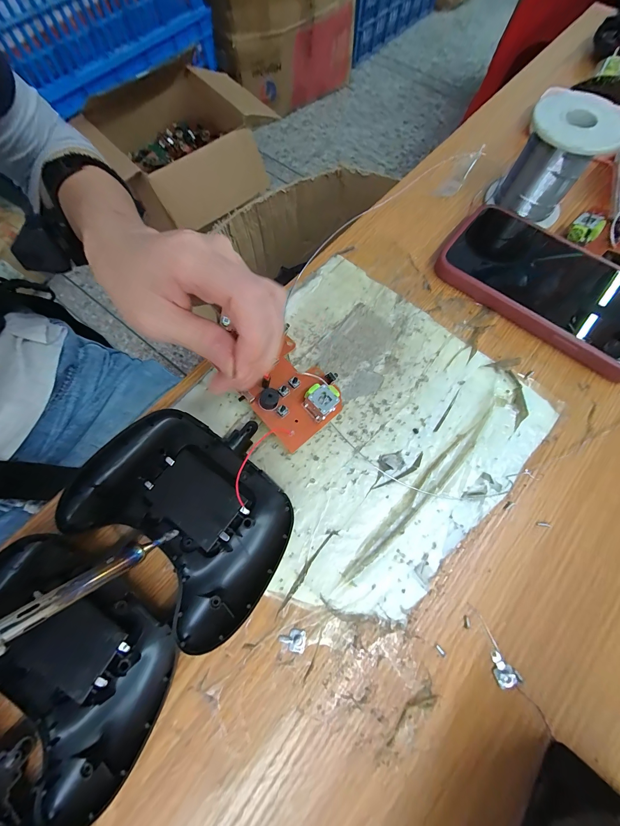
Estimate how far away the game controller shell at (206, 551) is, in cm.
17.5
